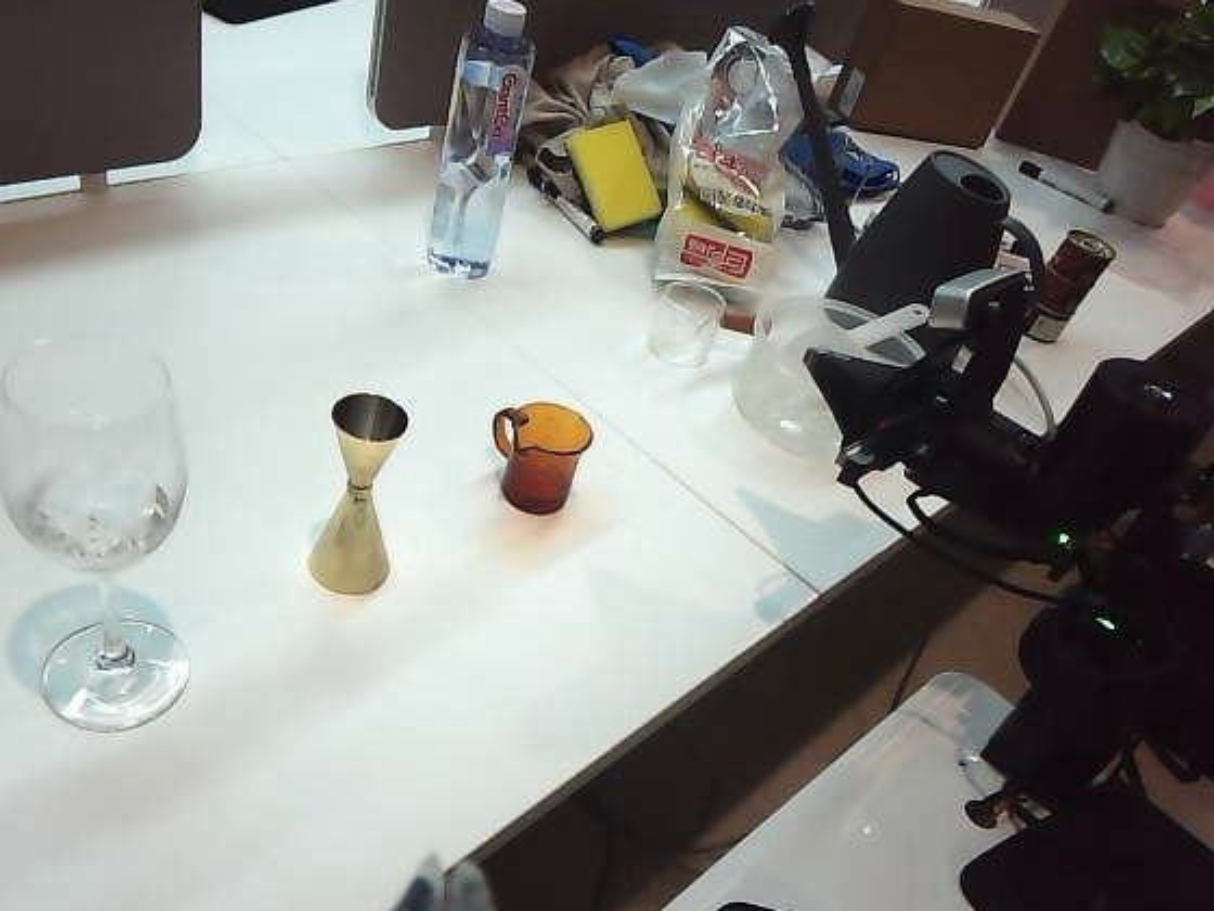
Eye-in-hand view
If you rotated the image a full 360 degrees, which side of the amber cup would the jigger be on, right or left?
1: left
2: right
1: left
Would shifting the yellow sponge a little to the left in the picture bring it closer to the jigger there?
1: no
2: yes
2: yes
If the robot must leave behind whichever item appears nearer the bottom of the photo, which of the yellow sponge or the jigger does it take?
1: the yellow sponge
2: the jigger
1: the yellow sponge
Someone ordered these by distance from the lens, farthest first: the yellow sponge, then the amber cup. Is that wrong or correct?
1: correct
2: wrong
1: correct
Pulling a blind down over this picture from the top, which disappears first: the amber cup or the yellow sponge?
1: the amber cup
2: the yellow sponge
2: the yellow sponge
